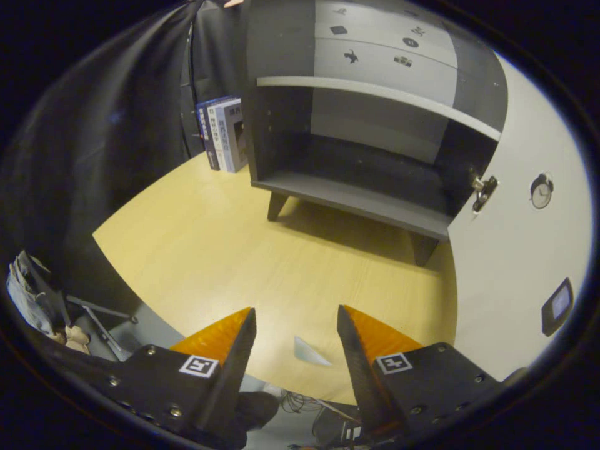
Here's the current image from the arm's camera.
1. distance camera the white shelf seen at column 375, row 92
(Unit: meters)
0.172 m
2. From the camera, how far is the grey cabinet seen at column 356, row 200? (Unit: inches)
11.1 in
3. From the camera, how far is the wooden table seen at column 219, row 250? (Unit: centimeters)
35.7 cm
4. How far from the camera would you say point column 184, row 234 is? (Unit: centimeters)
38.7 cm
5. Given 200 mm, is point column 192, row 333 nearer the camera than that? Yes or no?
no
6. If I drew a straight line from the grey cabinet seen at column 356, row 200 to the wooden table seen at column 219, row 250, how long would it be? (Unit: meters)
0.259 m
